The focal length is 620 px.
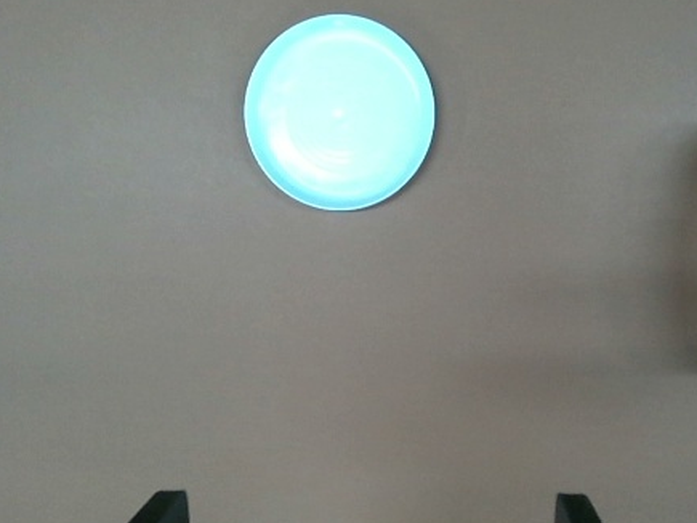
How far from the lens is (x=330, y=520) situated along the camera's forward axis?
2.204 ft

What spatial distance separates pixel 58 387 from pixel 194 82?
0.355 m

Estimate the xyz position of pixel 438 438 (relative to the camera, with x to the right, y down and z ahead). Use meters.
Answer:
(0.096, 0.190, 0.650)

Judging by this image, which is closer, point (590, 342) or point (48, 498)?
point (590, 342)

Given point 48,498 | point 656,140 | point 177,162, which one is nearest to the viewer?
point 656,140

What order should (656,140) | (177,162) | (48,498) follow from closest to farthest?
(656,140) → (177,162) → (48,498)

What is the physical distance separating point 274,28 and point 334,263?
240 millimetres

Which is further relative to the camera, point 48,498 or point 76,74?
point 48,498

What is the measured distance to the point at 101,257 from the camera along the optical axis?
0.675 m

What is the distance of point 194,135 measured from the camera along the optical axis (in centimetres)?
65.3

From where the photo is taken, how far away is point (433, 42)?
2.022ft

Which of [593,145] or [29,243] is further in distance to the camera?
[29,243]

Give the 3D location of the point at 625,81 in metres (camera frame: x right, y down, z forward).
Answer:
(0.274, -0.178, 0.597)

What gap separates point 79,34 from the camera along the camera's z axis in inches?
25.89

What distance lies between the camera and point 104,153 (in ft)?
2.182

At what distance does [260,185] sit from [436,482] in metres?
0.365

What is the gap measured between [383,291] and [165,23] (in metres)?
0.343

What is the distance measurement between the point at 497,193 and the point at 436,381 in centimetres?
20.4

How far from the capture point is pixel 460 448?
0.648 metres

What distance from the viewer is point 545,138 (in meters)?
0.611

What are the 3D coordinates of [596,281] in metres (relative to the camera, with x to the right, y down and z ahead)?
(0.255, 0.020, 0.616)

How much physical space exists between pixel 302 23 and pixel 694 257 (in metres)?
0.455

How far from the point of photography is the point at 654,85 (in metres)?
0.594
